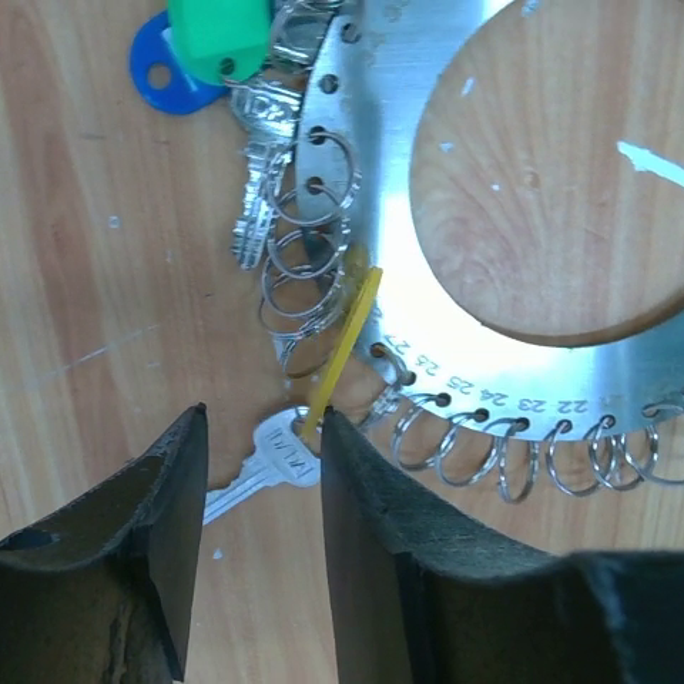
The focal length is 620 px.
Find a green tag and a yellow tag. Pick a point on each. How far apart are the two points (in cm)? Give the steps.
Green tag: at (220, 27), depth ≈ 13.6 cm
Yellow tag: at (362, 305), depth ≈ 15.5 cm
Difference in the image plane ≈ 6.9 cm
Depth difference = 15.5 − 13.6 = 1.9 cm
Total distance = √(difference in the image plane² + depth difference²) = √(6.9² + 1.9²) = 7.2 cm
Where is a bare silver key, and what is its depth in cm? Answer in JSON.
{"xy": [282, 462], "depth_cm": 17.8}
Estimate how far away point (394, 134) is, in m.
0.146
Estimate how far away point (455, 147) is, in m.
0.150
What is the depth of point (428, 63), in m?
0.140
